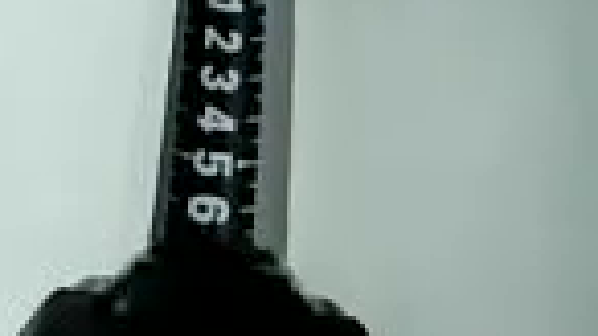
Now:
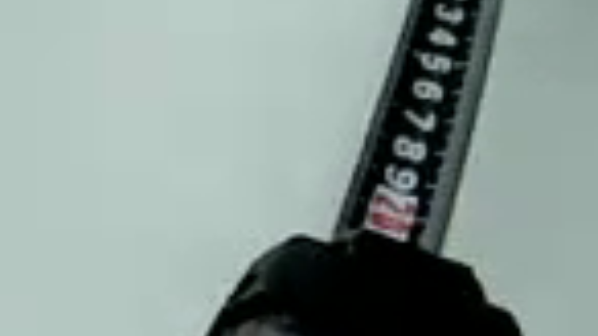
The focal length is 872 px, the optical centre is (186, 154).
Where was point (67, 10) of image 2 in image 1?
out of view
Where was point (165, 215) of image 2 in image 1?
out of view
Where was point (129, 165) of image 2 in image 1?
out of view
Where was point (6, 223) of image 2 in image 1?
out of view
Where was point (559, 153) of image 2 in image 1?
[417, 55]
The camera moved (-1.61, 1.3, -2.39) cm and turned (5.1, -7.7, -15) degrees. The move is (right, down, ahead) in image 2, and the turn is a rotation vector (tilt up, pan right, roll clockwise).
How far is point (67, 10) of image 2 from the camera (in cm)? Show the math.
Same point in image 1: out of view, so can't triangulate
Estimated depth ≈ 24.2 cm
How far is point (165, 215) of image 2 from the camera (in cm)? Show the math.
Same point in image 1: out of view, so can't triangulate
Estimated depth ≈ 20.6 cm
